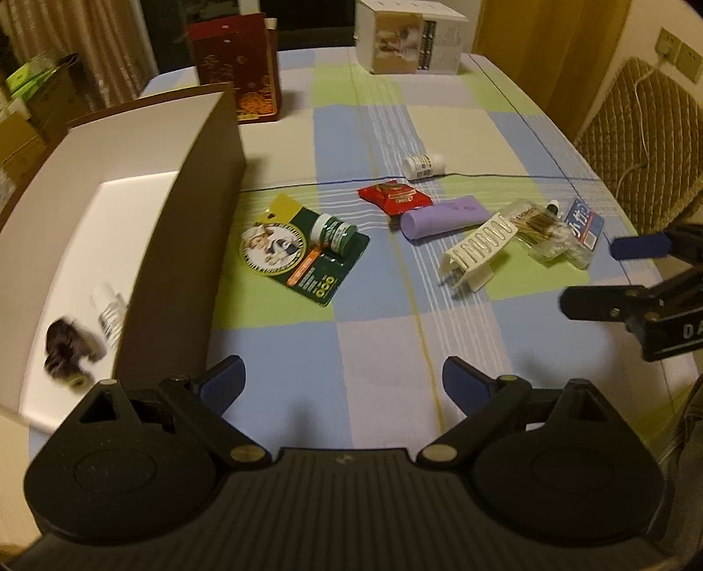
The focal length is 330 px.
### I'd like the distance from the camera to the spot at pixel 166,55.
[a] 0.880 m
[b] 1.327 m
[b] 1.327 m

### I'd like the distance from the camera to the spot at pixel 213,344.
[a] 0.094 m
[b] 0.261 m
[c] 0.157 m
[b] 0.261 m

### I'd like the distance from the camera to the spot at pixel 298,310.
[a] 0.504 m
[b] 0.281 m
[b] 0.281 m

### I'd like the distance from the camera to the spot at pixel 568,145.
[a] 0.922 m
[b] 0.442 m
[b] 0.442 m

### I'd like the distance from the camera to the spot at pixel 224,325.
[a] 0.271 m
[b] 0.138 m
[a] 0.271 m

